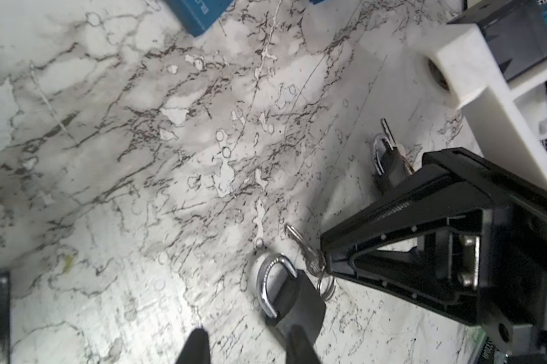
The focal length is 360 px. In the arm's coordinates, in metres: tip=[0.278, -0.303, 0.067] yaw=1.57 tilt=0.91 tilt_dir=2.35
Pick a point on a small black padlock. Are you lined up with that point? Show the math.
Small black padlock: at (295, 304)
Where the gripper would land, going straight down: (136, 298)
Error right in the picture ~ 0.078 m
Error up in the picture ~ -0.014 m
Picture right, in the arm's axes = (cos(yaw), sin(yaw)) = (cos(1.57), sin(1.57)) = (0.001, 1.000)
Picture up, in the arm's axes = (-sin(yaw), cos(yaw)) = (-1.000, 0.001)
Move = error right * picture right + error up * picture up = 0.078 * (0.001, 1.000) + (-0.014) * (-1.000, 0.001) = (0.014, 0.078) m
Goal = tip + move = (0.278, -0.303) + (0.014, 0.078) = (0.292, -0.225) m
Distance to move = sqrt(0.014**2 + 0.078**2) = 0.079 m
Lined up (within 0.02 m)? 0.079 >= 0.02, so no
